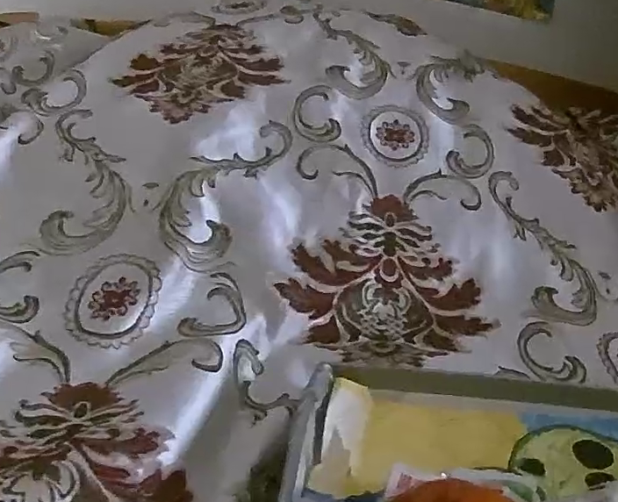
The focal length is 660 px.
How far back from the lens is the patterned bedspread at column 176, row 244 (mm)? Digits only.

461

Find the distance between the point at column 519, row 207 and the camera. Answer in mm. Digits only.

570

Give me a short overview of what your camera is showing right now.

I'm looking at a pale, shiny bedspread covered in dark red floral motifs and grey-green scrolls. At the bottom right is part of a grey-edged box or tray with colourful things in it, including something yellow and a green shape with dark spots. A bit of wall and some brown wood show along the top.

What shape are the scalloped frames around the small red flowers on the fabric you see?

Round to oval

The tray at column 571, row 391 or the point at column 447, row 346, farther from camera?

point at column 447, row 346

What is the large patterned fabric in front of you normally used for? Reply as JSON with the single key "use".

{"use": "covering a bed"}

